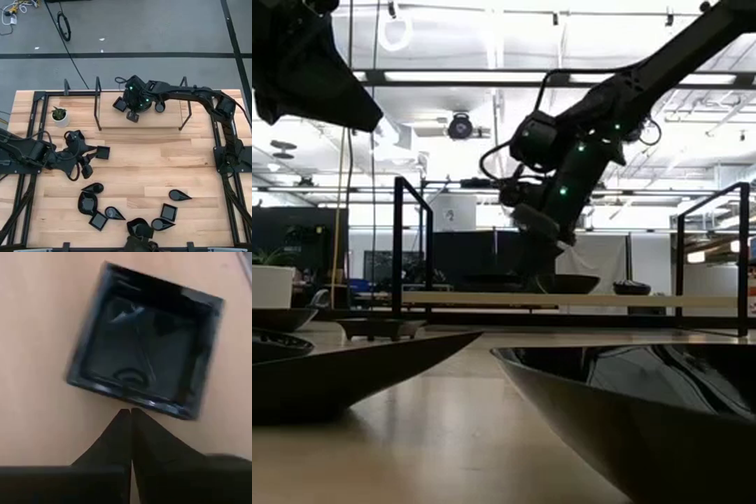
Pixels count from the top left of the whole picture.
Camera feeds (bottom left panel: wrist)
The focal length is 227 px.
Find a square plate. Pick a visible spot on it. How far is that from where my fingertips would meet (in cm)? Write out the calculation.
Where the fingertips would meet: pixel (132, 417), depth ≈ 10.9 cm
Square plate: pixel (146, 350), depth ≈ 11.3 cm
Forward = object depth - fingertip depth = 11.3 - 10.9 = 0.4 cm
Right of the fingertips ≈ 0.8 cm
Down from the fingertips ≈ -3.3 cm
Total distance = sqrt(forward^2 + right^2 + down^2) = sqrt(0.4^2 + 0.8^2 + (-3.3)^2) = 3.4 cm
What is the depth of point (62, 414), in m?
0.123
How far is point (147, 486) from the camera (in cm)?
7.5
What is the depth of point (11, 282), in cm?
13.4
